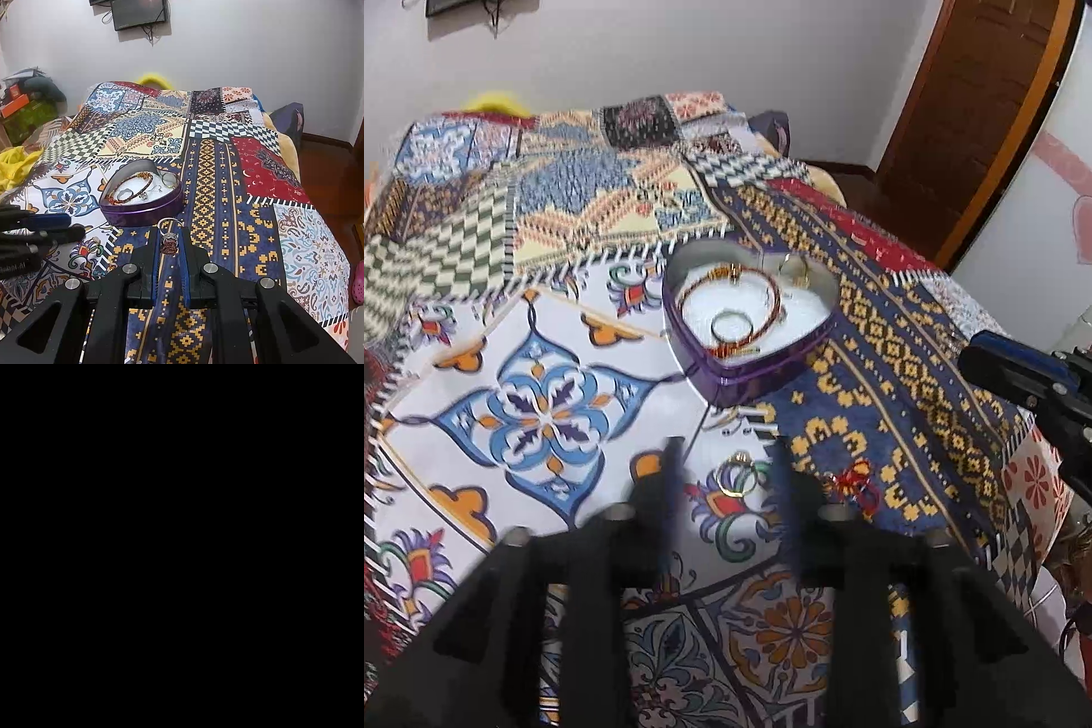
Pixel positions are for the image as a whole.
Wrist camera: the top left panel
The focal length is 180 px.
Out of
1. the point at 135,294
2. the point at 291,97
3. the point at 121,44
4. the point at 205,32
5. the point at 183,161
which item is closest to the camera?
the point at 135,294

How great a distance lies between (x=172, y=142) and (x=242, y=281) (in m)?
0.300

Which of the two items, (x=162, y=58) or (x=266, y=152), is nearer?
(x=266, y=152)

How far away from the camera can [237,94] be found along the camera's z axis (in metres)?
0.650

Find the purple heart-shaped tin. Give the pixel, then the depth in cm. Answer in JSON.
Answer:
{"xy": [142, 196], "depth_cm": 20.8}

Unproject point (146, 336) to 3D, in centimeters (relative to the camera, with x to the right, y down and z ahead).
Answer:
(-2.6, 12.8, 11.0)

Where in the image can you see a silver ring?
[124, 195]

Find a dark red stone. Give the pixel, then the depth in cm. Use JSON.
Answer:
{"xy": [169, 244], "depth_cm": 12.1}

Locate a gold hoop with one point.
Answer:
(168,178)

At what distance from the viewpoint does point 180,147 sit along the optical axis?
333 mm

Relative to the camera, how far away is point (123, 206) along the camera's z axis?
0.190m

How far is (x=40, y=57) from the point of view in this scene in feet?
3.494

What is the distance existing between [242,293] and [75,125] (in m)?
0.609

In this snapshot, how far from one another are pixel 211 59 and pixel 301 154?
105.8 cm

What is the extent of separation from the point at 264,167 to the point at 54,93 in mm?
1822

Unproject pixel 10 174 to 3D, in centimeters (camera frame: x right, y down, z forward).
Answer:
(-63.0, -3.6, 45.6)

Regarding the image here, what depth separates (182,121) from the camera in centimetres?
38.7

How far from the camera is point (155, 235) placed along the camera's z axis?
0.342 ft

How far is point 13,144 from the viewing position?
4.015 feet

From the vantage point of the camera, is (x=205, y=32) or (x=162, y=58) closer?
(x=205, y=32)

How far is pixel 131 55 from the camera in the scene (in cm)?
114.8
